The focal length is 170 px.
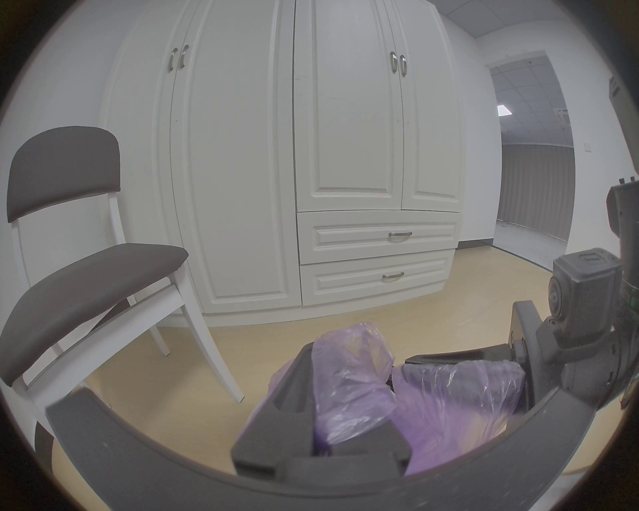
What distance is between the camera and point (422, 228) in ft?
2.164

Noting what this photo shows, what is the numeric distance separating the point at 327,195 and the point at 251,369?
0.622 meters

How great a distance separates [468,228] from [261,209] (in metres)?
1.997

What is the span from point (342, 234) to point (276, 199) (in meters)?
0.252

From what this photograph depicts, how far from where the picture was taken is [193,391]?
364 mm

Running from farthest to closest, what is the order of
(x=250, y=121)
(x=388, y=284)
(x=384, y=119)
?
(x=388, y=284) > (x=384, y=119) > (x=250, y=121)

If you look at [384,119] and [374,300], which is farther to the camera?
[374,300]

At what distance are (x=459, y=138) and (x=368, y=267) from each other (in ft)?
2.441

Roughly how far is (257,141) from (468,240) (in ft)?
6.885

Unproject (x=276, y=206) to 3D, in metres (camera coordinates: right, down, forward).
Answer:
(-0.134, -0.157, 0.524)

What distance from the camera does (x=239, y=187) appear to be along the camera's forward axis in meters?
0.478

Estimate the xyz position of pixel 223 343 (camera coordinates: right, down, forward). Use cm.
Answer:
(-36.6, 33.2, 56.5)

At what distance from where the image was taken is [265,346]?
569 millimetres

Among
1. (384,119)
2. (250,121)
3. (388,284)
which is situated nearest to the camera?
(250,121)

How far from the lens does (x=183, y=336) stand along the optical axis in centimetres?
56.5

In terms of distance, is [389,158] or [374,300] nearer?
[389,158]

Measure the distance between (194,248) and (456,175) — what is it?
1.109m

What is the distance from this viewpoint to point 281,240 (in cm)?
56.5

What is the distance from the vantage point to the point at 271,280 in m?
0.608

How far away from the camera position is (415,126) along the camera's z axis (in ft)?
1.669

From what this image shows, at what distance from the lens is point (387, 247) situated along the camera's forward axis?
25.80 inches

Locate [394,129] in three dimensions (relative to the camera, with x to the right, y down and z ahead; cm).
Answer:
(27.1, -45.5, 50.2)

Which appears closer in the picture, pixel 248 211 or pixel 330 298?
pixel 248 211
